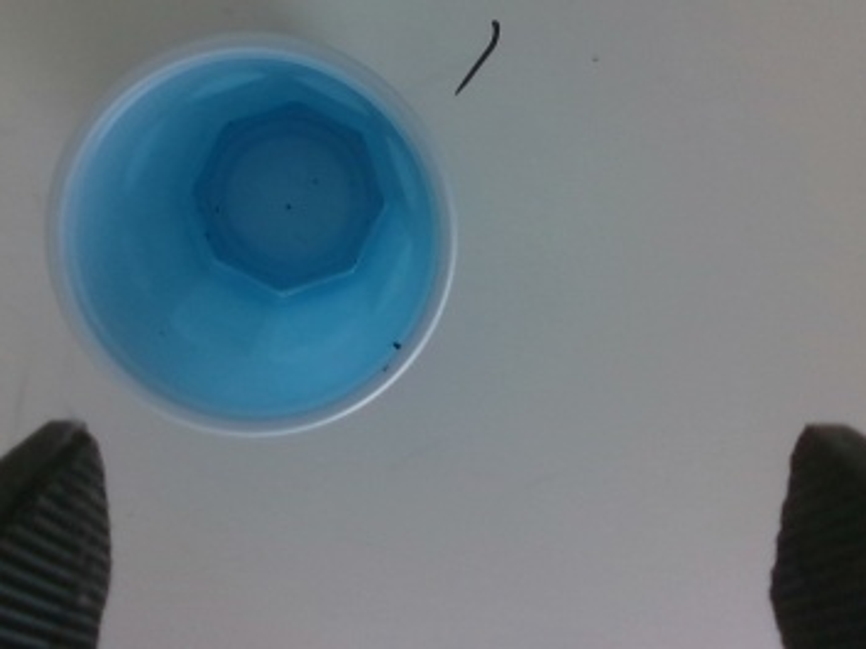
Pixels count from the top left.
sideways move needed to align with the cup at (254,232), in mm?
left by 38 mm
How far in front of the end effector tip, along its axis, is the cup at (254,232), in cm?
15.4 cm
